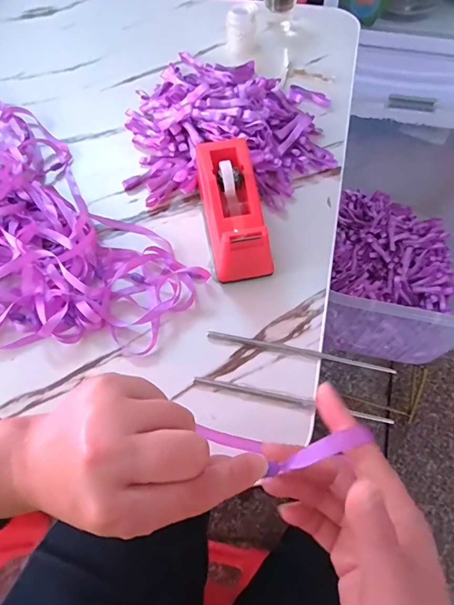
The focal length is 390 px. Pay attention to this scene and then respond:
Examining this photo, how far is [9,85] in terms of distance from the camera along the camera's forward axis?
2.044ft

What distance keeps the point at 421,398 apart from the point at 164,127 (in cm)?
99.6

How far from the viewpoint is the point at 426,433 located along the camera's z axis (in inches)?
41.84

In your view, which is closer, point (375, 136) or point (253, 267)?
point (253, 267)

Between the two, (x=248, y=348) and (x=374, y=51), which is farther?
(x=374, y=51)

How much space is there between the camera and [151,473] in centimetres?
16.2

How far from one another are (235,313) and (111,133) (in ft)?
1.123

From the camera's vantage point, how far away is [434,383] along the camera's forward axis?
1.135m

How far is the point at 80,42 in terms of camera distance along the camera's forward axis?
683 millimetres

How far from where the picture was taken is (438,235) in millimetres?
863

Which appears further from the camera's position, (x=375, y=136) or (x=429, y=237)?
(x=375, y=136)

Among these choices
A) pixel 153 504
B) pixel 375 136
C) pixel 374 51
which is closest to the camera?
pixel 153 504

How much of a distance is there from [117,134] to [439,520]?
1109 millimetres

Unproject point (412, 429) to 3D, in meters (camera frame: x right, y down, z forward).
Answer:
(0.500, 0.342, 1.054)

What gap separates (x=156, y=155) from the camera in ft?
1.696

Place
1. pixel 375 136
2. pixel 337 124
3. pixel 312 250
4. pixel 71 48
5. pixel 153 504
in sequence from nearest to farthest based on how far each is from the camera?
1. pixel 153 504
2. pixel 312 250
3. pixel 337 124
4. pixel 71 48
5. pixel 375 136

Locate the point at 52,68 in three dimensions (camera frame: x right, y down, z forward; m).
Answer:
(-0.287, -0.386, 0.642)

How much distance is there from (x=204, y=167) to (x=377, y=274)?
0.528 m

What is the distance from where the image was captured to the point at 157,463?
16.3 centimetres

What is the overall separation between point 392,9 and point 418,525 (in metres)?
1.636

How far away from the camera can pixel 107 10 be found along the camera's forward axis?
28.75 inches

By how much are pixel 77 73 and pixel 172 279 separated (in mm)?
460

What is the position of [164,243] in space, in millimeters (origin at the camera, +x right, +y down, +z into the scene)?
(-73, -69, 456)
